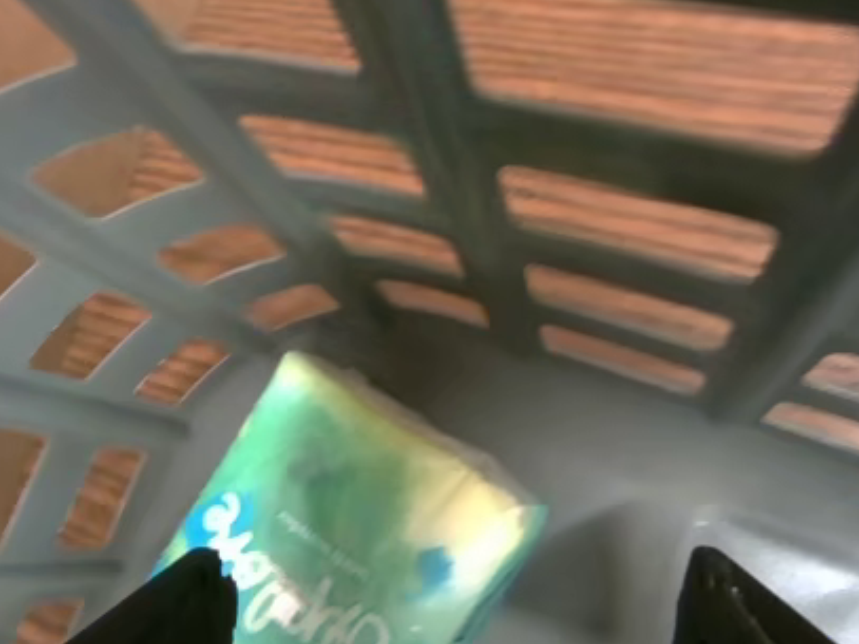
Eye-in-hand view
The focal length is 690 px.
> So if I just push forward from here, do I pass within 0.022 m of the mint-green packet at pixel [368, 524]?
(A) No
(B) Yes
B
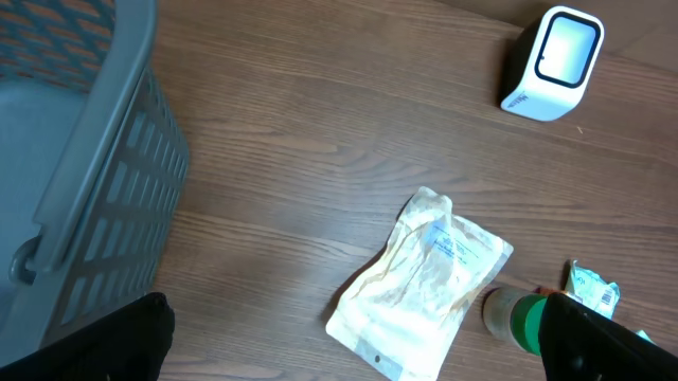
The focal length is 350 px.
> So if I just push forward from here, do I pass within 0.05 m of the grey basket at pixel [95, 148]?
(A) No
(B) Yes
A
